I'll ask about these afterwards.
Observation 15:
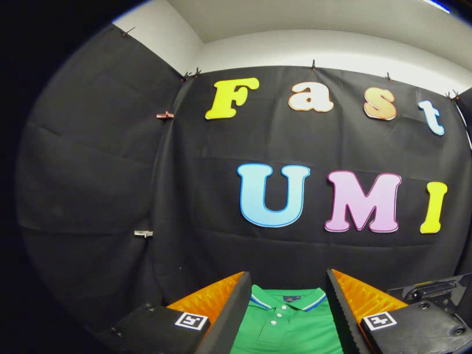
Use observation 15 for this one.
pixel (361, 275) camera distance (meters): 0.601
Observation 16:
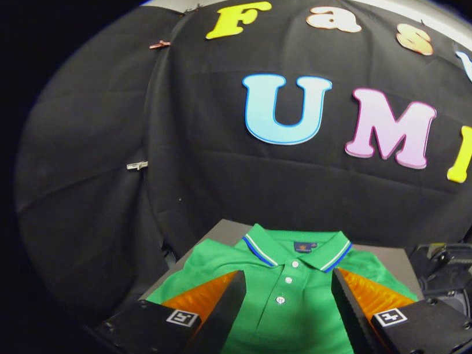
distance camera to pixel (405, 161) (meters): 0.499
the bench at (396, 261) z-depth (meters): 0.201
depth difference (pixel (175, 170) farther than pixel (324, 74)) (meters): 0.318
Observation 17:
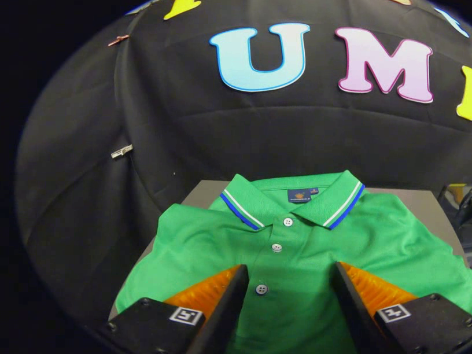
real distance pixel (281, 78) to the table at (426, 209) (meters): 0.549
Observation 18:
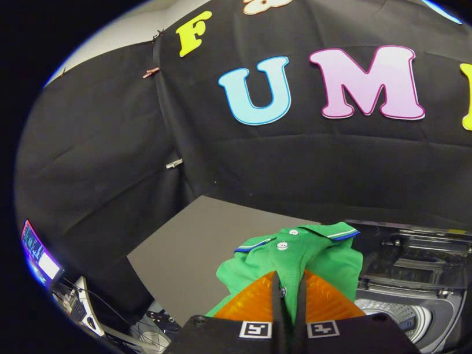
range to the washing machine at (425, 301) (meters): 0.158
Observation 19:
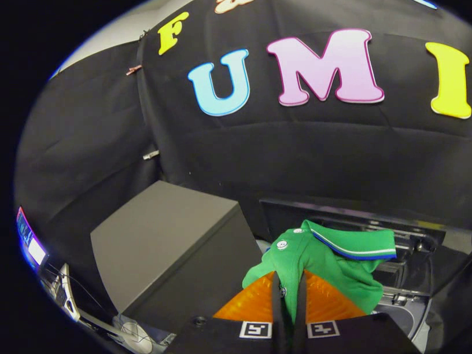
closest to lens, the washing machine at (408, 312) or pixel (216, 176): washing machine at (408, 312)
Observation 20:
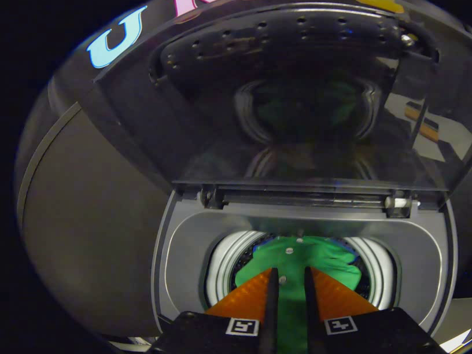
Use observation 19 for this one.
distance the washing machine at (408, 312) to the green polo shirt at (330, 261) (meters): 0.304
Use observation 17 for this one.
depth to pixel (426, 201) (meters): 0.154
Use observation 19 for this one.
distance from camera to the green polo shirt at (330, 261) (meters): 0.120
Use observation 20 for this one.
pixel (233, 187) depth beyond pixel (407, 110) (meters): 0.140
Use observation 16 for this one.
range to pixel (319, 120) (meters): 0.589
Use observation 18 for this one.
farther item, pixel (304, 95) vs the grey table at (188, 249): pixel (304, 95)
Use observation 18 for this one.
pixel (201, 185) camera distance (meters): 1.175
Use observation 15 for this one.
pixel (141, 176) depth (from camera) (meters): 0.870
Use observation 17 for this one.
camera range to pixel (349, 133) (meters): 0.542
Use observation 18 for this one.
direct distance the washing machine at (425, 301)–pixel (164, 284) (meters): 0.591
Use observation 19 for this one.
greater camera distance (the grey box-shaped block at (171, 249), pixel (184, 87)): pixel (184, 87)
